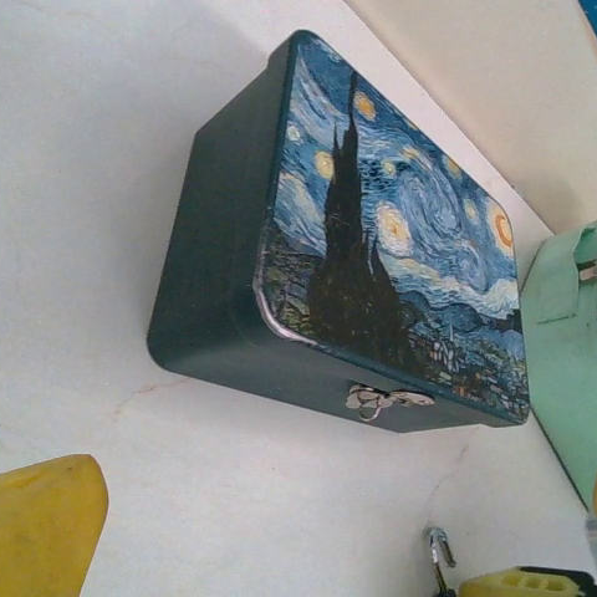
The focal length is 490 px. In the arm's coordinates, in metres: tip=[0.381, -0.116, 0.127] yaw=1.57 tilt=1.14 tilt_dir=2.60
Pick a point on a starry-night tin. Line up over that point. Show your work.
Starry-night tin: pixel (378, 235)
Where the gripper would land: (102, 501)
Offset right in the image: about 0.053 m
Offset up in the image: about 0.094 m
Image right, in the arm's axes = (cos(yaw), sin(yaw)) = (cos(1.57), sin(1.57)) = (0.001, 1.000)
Image up, in the arm's axes = (-sin(yaw), cos(yaw)) = (-1.000, 0.001)
Move = offset right * image right + offset up * image up = 0.053 * (0.001, 1.000) + 0.094 * (-1.000, 0.001) = (-0.094, 0.053) m
New position = tip + move = (0.381, -0.116) + (-0.094, 0.053) = (0.287, -0.063) m
Length of the move = sqrt((-0.094)^2 + 0.053^2) = 0.108 m
Already lined up (within 0.02 m)? 0.108 >= 0.02, so no
